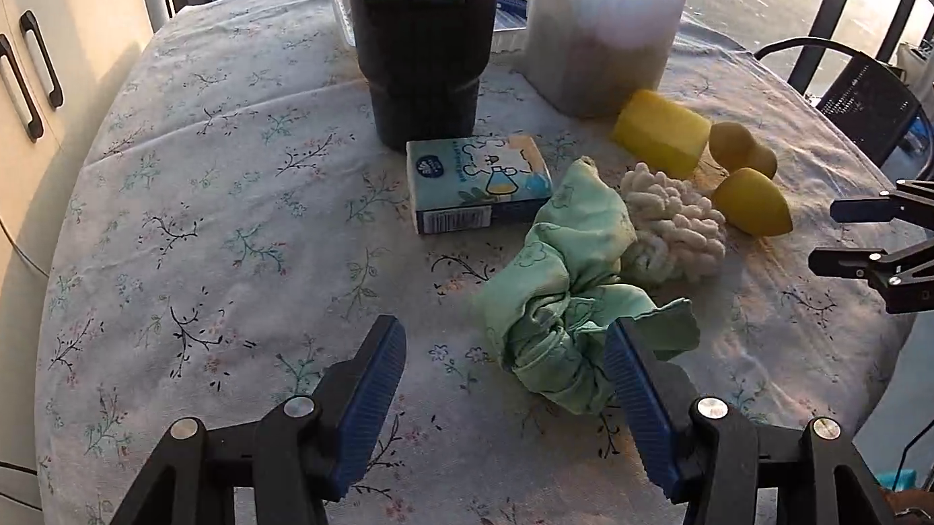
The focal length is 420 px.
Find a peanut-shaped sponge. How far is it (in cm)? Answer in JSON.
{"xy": [743, 143], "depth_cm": 25.3}
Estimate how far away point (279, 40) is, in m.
0.370
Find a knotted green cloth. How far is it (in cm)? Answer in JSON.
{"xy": [567, 301], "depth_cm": 15.5}
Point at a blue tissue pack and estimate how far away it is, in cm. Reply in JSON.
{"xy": [477, 183], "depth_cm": 21.5}
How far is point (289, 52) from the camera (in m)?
0.351
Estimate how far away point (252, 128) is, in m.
0.270
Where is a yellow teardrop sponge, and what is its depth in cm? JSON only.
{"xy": [752, 200], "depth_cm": 22.7}
